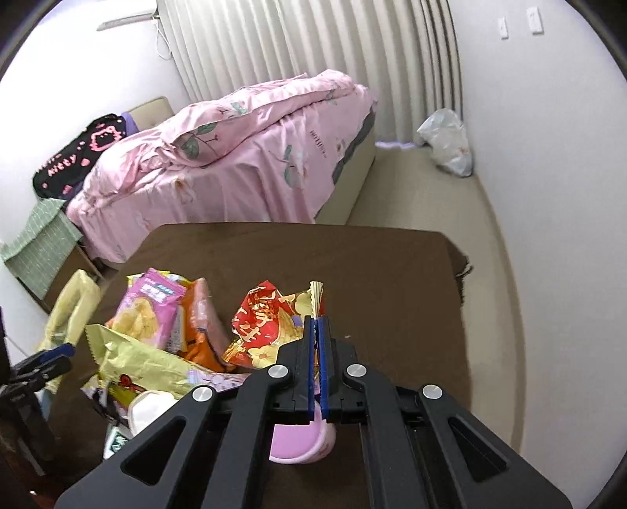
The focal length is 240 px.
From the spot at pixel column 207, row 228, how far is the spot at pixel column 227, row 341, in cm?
About 25.5 centimetres.
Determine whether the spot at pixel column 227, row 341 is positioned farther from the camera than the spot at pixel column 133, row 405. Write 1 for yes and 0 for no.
1
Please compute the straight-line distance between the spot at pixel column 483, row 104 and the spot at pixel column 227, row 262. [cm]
About 151.9 centimetres.
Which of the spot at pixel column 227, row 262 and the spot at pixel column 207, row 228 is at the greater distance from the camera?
The spot at pixel column 207, row 228.
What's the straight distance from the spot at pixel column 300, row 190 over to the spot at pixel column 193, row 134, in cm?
About 27.4 centimetres.
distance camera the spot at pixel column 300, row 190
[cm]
About 53.8 centimetres.
